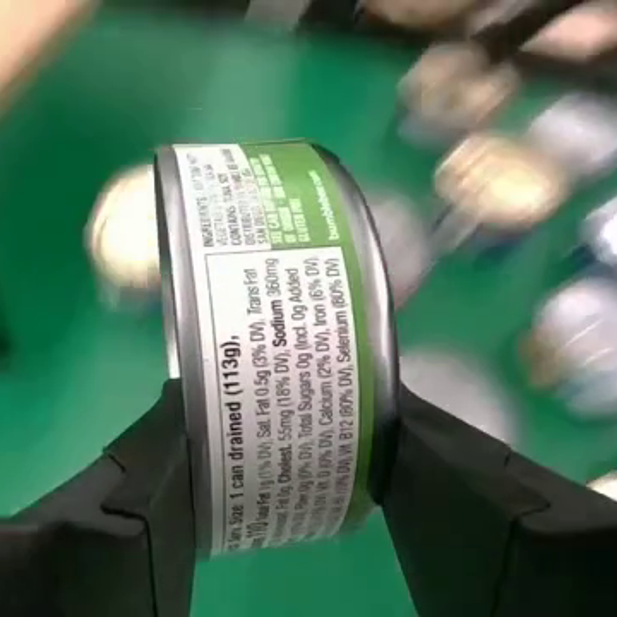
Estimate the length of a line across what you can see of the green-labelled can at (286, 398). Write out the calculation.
Real size ≈ 7.1 cm
Edges: (263, 143), (299, 541)
Apparent size = √((299 − 263)² + (541 − 143)²) = 400 px
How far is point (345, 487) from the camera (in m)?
0.090
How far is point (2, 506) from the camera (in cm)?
28.2
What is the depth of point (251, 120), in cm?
49.5
